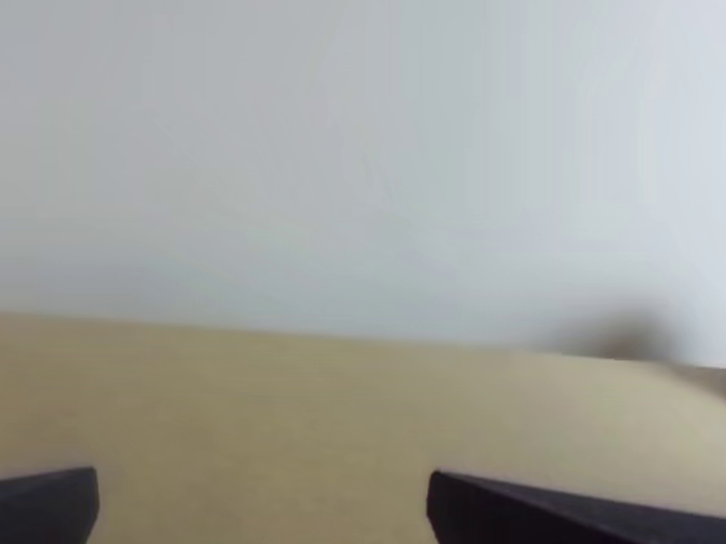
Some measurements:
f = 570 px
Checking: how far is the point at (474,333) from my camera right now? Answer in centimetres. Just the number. 77.1
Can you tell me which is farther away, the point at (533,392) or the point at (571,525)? point at (533,392)
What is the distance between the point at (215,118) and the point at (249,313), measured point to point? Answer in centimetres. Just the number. 23.9
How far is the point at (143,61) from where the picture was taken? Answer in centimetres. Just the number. 56.8
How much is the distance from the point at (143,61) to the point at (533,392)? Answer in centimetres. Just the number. 53.5
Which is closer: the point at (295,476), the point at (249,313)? point at (295,476)
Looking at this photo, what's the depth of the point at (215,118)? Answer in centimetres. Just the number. 60.7
